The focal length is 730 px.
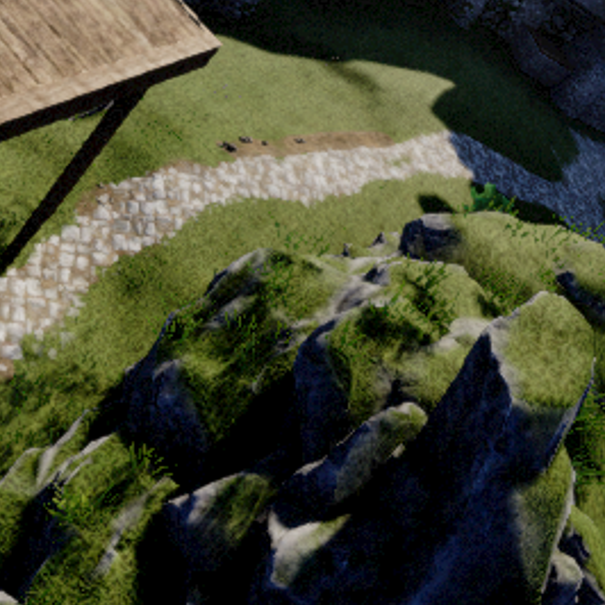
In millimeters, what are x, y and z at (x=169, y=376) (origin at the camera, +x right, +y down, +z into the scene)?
(-2004, 1002, 11224)

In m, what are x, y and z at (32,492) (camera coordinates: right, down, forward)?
(-3.67, 2.45, 10.42)

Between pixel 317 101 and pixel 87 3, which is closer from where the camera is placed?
pixel 87 3

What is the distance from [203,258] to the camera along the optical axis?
666 inches

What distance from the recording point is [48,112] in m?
8.60

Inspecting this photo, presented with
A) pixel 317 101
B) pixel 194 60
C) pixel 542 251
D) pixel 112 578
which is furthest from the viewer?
pixel 317 101

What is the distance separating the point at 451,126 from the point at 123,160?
643 inches

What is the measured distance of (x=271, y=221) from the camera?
19.1 metres

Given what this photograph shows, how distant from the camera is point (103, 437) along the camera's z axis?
10954 millimetres

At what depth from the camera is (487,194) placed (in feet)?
86.3

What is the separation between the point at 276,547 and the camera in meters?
9.17

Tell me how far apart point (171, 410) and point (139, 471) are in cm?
92

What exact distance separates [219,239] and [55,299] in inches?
177

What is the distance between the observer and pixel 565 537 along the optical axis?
11.1 metres

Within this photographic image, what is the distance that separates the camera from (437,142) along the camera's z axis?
28.1 metres

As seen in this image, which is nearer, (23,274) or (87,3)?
(87,3)

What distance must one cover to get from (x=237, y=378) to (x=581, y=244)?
10.7 meters

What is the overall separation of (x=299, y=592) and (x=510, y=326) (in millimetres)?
4094

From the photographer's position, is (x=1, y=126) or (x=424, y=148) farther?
(x=424, y=148)

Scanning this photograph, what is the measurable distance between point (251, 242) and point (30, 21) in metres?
9.80

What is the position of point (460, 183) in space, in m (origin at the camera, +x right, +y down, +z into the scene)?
(5.91, -4.63, 27.16)

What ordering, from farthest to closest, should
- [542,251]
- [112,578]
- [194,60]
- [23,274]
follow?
[542,251], [23,274], [194,60], [112,578]

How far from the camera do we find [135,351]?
1461 cm
